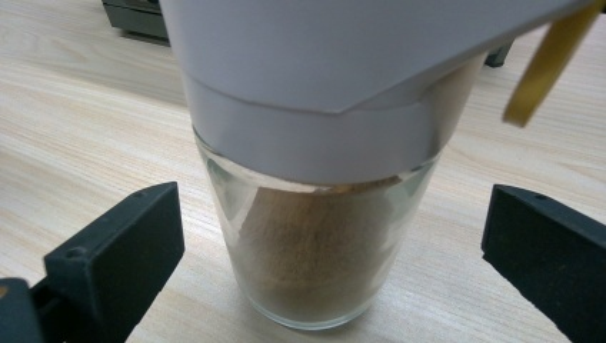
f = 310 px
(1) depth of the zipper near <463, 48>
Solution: The camera can't see the zipper from here.
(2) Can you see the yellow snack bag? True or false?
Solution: False
